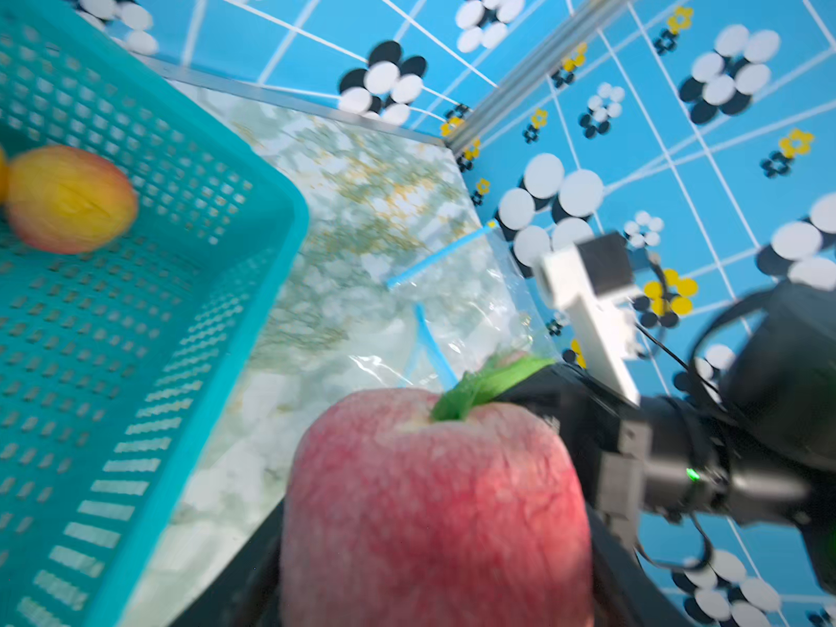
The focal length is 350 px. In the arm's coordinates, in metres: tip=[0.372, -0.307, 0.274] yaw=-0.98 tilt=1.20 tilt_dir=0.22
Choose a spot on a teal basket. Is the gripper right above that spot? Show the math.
Teal basket: at (77, 362)
Going straight down, the gripper lands at: (177, 524)
Error right in the image ~ -0.094 m
Error up in the image ~ 0.090 m
Image right, in the arm's axes = (cos(yaw), sin(yaw)) = (cos(-0.98), sin(-0.98)) = (0.557, -0.830)
Image up, in the arm's axes = (-sin(yaw), cos(yaw)) = (0.830, 0.557)
Move = error right * image right + error up * image up = -0.094 * (0.557, -0.830) + 0.090 * (0.830, 0.557) = (0.022, 0.128) m
Goal = tip + move = (0.372, -0.307) + (0.022, 0.128) = (0.394, -0.179) m
Length of the move = sqrt(0.022**2 + 0.128**2) = 0.130 m
Lined up (within 0.02 m)? 0.130 >= 0.02, so no
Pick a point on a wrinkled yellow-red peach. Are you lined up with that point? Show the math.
Wrinkled yellow-red peach: at (70, 197)
Going straight down, the gripper lands at: (177, 524)
Error right in the image ~ -0.135 m
Error up in the image ~ 0.169 m
Image right, in the arm's axes = (cos(yaw), sin(yaw)) = (cos(-0.98), sin(-0.98)) = (0.557, -0.830)
Image up, in the arm's axes = (-sin(yaw), cos(yaw)) = (0.830, 0.557)
Move = error right * image right + error up * image up = -0.135 * (0.557, -0.830) + 0.169 * (0.830, 0.557) = (0.065, 0.206) m
Goal = tip + move = (0.372, -0.307) + (0.065, 0.206) = (0.437, -0.101) m
Length of the move = sqrt(0.065**2 + 0.206**2) = 0.216 m
Lined up (within 0.02 m)? 0.216 >= 0.02, so no
